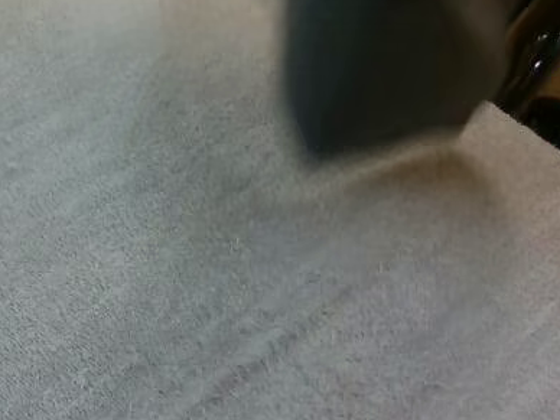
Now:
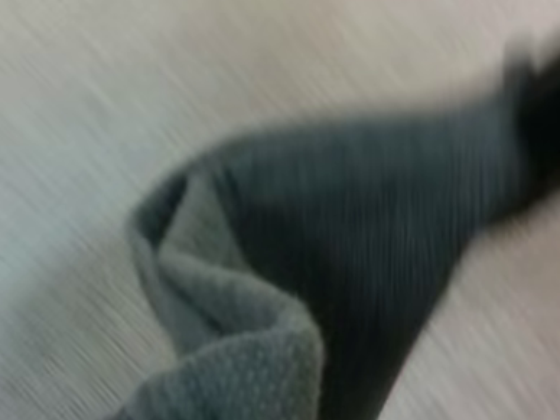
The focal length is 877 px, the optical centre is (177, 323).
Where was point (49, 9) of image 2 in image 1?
out of view
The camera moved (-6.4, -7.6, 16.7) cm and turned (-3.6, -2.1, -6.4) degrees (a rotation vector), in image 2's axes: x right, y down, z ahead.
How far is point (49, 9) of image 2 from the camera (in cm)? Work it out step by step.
Match in image 1: out of view, so can't triangulate
Depth by eye ≈ 32.7 cm
